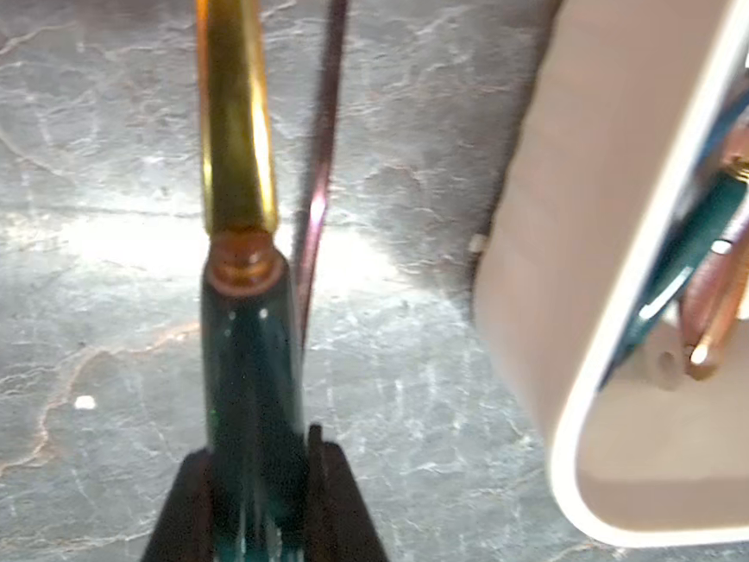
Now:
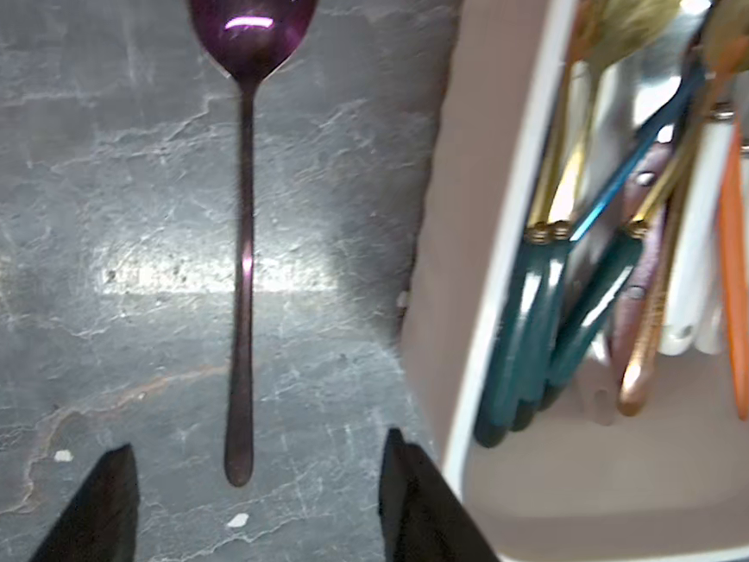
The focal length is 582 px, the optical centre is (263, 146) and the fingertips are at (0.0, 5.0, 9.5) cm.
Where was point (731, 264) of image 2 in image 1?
out of view
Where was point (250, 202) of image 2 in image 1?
[331, 115]
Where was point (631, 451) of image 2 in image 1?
[699, 418]
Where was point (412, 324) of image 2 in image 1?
[497, 269]
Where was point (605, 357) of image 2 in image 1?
[674, 317]
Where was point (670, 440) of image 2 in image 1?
[739, 408]
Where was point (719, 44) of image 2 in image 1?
out of view
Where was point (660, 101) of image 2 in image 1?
out of view
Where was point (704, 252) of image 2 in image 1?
out of view
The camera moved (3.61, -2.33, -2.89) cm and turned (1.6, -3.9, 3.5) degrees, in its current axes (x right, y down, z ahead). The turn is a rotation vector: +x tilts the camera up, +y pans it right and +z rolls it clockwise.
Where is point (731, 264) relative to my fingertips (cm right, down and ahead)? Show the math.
Same point in image 1: out of view, so can't triangulate
Depth by eye ~ 21.4 cm
Right of the camera ~ 17.3 cm
Down from the camera ~ 4.1 cm
From the fingertips = (right, down, depth) - fingertips = (17.3, 4.1, 21.4) - (0.0, 5.0, 9.5) = (17.3, -0.9, 11.9) cm
Between the fingers? no
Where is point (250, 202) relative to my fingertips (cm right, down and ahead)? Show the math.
Same point in image 1: (331, 115)
Lens distortion: small
Corrected for the turn = (331, 115) rotated by (-1.6, 3.9, -3.5) degrees = (370, 126)
Shift in x = 370 - 250 = 120 px
Pixels from centre = 370 - 263 = 107 px
Depth = (focal length * move right - pixels from centre * move ahead) / shift = (582 * 3.61 - 107 * (-2.89)) / 120 = (2101.02 - (-309.23)) / 120 = 2410.25 / 120 = 20.1 cm
Right of the camera = (x - centre x) * depth / focal length = (250 - 263) * 20.1 / 582 = -0.4 cm
Down from the camera = (y - centre y) * depth / focal length = (202 - 146) * 20.1 / 582 = 1.9 cm
From the fingertips = (right, down, depth) - fingertips = (-0.4, 1.9, 20.1) - (0.0, 5.0, 9.5) = (-0.4, -3.1, 10.6) cm
Between the fingers? no
